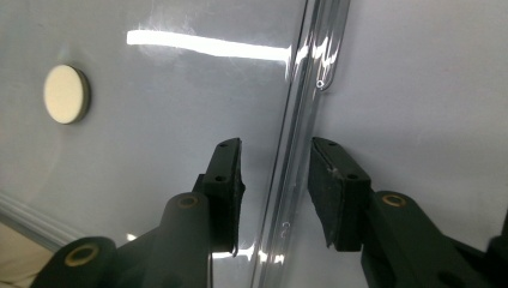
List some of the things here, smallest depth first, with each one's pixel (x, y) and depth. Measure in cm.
- clear plastic tube: [324, 23], 10.0 cm
- white round disc: [66, 90], 15.7 cm

